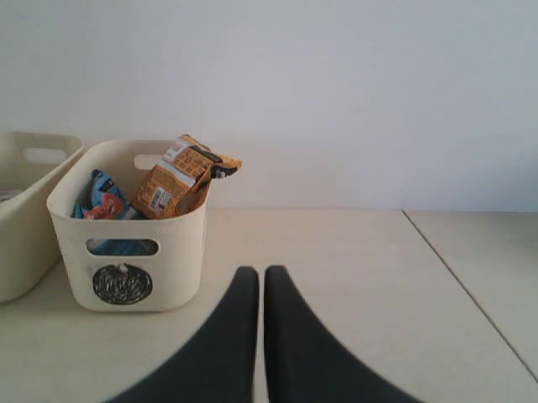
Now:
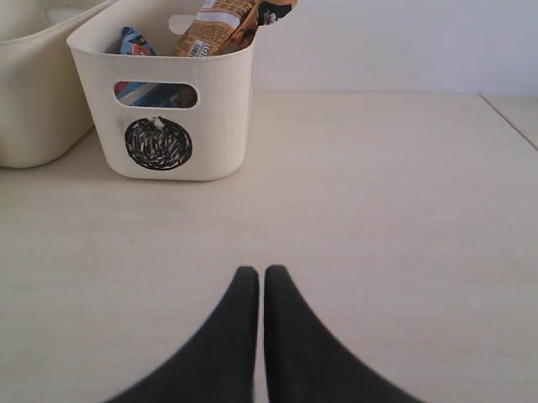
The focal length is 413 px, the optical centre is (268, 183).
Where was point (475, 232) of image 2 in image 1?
[391, 355]
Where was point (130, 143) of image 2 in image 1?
[97, 284]
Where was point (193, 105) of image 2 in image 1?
[154, 253]
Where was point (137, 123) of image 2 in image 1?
[104, 269]
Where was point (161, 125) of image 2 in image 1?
[126, 269]
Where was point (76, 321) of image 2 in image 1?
out of view
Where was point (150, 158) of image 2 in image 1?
[114, 295]
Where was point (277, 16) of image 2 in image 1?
[226, 174]
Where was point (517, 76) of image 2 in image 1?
[429, 196]
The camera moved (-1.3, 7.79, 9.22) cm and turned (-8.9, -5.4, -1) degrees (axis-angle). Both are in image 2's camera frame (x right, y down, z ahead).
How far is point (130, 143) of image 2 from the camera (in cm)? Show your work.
Match in image 1: (97, 284)
Lens distortion: small
With the camera's turn undone = (97, 284) rotated by (8.9, 5.4, 1) degrees = (143, 213)
Shift in y = 213 - 143 = 70 px
Pixels from centre = 213 - 183 = 30 px
Depth = (focal length * move down - pixels from centre * move ahead) / shift = (413 * 7.79 - 30 * 9.22) / 70 = (3217.27 - 276.6) / 70 = 2940.67 / 70 = 42.0 cm
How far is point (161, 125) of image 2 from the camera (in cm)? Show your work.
Match in image 1: (126, 269)
Lens distortion: small
With the camera's turn undone = (126, 269) rotated by (8.9, 5.4, 1) degrees = (170, 200)
Shift in y = 200 - 125 = 75 px
Pixels from centre = 200 - 183 = 17 px
Depth = (focal length * move down - pixels from centre * move ahead) / shift = (413 * 7.79 - 17 * 9.22) / 75 = (3217.27 - 156.74) / 75 = 3060.53 / 75 = 40.8 cm
